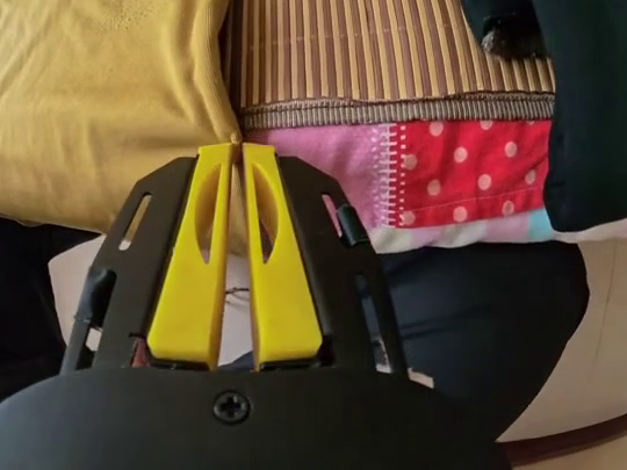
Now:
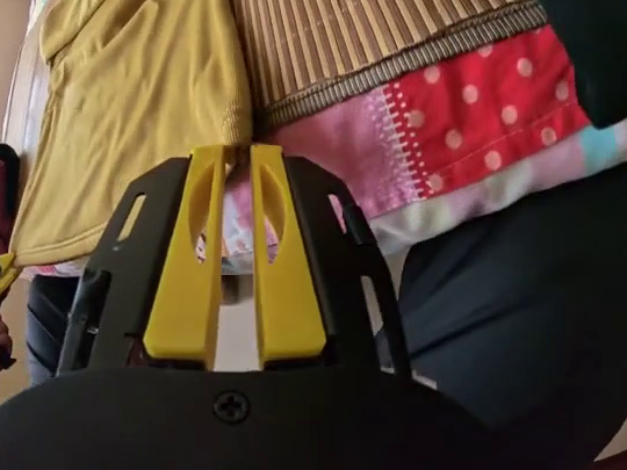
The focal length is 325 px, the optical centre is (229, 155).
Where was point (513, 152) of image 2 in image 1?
[477, 212]
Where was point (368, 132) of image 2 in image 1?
[364, 160]
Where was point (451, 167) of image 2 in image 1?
[424, 209]
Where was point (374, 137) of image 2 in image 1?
[368, 165]
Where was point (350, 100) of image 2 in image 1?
[356, 126]
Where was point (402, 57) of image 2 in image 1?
[417, 105]
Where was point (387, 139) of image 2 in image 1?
[378, 171]
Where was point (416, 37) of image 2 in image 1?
[434, 91]
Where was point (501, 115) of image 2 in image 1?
[477, 180]
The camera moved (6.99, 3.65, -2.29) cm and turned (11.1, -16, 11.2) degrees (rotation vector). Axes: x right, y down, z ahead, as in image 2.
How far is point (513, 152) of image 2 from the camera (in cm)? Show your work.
Same point in image 1: (477, 212)
Lens distortion: too large to triangulate
Depth: about 16.2 cm
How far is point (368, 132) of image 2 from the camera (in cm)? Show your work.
Same point in image 1: (364, 160)
Lens distortion: too large to triangulate
Depth: about 22.4 cm
